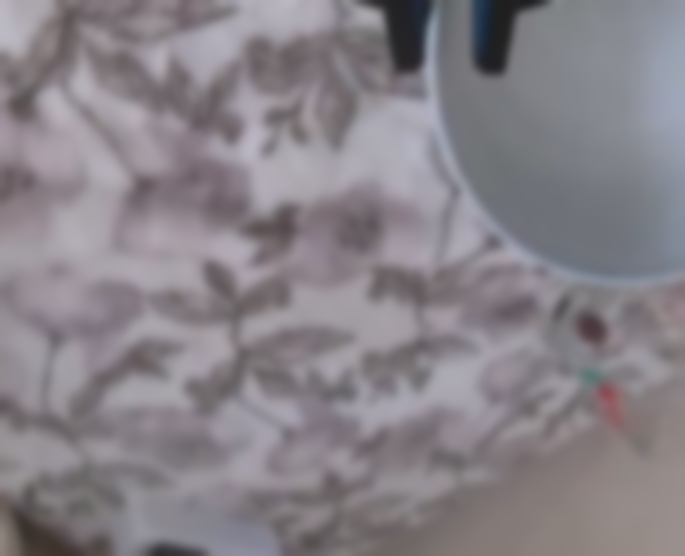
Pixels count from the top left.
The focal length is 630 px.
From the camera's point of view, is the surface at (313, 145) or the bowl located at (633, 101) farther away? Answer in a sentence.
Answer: Of the pair the bowl located at (633, 101) and the surface at (313, 145), the one farther out is the surface at (313, 145).
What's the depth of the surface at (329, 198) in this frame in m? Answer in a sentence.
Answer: The surface at (329, 198) lies at roughly 0.280 metres from the camera.
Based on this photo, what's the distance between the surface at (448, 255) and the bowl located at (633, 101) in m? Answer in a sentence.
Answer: In the real scene, the surface at (448, 255) and the bowl located at (633, 101) are separated by 0.179 metres, point to point.
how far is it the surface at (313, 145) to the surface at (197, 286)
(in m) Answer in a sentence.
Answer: The vector from the surface at (313, 145) to the surface at (197, 286) has a length of 0.087 metres.
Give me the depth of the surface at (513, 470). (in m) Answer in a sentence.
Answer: The camera is separated from the surface at (513, 470) by 0.522 metres.
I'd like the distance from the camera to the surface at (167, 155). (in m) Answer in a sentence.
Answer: The surface at (167, 155) has a depth from the camera of 0.246 metres.
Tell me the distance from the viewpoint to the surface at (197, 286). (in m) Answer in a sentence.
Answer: The z-distance from the camera to the surface at (197, 286) is 0.290 metres.
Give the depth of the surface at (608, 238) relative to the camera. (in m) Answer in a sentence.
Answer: The camera is separated from the surface at (608, 238) by 0.144 metres.
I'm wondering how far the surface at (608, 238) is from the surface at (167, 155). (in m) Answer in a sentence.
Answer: The vector from the surface at (167, 155) to the surface at (608, 238) has a length of 0.175 metres.
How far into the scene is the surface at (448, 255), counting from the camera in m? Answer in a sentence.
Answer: By my estimate, the surface at (448, 255) is 0.318 metres from the camera.
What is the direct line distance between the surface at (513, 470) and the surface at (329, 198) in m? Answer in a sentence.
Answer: A straight line from the surface at (513, 470) to the surface at (329, 198) would be 0.354 metres long.
